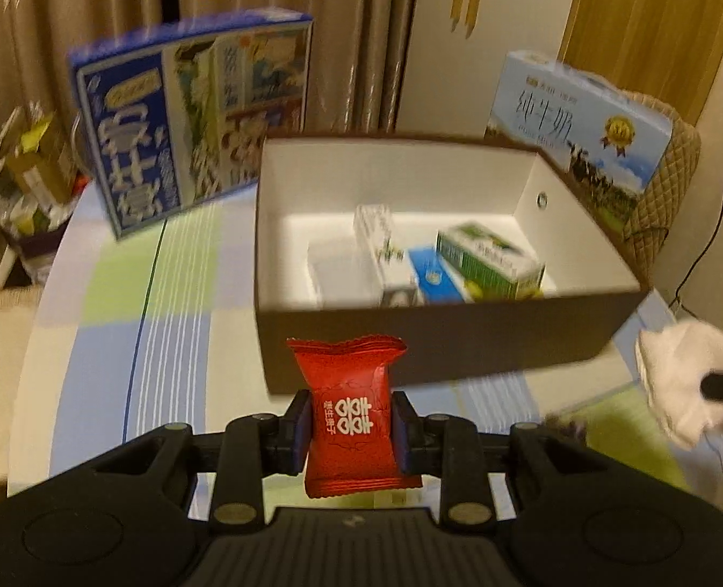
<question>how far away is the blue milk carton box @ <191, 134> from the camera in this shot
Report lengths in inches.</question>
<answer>approx. 15.6 in</answer>
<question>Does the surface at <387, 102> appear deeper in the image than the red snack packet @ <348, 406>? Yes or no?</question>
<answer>yes</answer>
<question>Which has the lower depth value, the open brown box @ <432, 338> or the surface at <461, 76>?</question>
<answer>the open brown box @ <432, 338></answer>
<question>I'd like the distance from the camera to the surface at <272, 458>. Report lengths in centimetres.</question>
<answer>approx. 9.8 cm</answer>
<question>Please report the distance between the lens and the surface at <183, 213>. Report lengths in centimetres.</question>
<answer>approx. 46.2 cm</answer>
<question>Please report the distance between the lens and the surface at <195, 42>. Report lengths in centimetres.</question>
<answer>approx. 32.3 cm</answer>
